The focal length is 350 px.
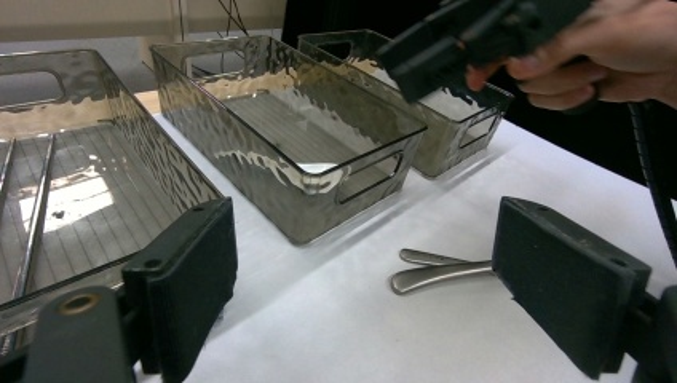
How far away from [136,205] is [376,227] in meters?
0.207

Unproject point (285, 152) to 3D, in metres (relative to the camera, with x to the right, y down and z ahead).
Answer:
(-0.059, -0.044, 0.384)

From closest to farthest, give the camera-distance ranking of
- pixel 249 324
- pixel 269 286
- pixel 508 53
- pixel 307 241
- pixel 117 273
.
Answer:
pixel 117 273
pixel 508 53
pixel 249 324
pixel 269 286
pixel 307 241

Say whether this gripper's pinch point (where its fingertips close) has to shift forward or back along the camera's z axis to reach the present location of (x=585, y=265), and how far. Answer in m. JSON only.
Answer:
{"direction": "back", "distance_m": 0.049}

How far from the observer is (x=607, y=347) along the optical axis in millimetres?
62

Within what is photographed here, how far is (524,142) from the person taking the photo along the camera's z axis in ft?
1.717

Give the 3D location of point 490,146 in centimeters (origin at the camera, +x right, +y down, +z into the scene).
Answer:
(21.7, -6.5, 49.2)

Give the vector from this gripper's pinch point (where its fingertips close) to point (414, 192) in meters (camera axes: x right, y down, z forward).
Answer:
(0.072, -0.007, 0.261)

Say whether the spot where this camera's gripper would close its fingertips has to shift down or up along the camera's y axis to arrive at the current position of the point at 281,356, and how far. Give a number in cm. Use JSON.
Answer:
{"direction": "down", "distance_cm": 9.6}

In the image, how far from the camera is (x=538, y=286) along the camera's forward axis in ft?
0.251

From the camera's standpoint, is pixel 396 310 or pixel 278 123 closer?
pixel 396 310

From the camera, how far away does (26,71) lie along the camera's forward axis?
0.297 m

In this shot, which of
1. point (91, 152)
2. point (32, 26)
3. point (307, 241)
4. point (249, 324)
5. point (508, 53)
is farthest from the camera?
point (32, 26)

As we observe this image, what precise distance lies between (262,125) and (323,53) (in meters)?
0.125

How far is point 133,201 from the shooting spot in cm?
28.8

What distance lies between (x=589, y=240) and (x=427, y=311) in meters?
0.210

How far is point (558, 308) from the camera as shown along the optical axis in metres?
0.072

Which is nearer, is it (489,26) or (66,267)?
(489,26)

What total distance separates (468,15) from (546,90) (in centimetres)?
7.3

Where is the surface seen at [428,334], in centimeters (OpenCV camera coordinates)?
(6.5, 10.2, 24.8)

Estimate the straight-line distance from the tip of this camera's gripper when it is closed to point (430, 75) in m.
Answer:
0.128

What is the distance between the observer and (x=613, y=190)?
18.20 inches

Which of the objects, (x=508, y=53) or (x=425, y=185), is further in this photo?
(x=425, y=185)

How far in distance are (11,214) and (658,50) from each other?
44.3 centimetres

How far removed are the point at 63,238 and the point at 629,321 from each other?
0.315 meters

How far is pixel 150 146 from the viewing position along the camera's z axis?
284 millimetres

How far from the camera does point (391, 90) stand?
390mm
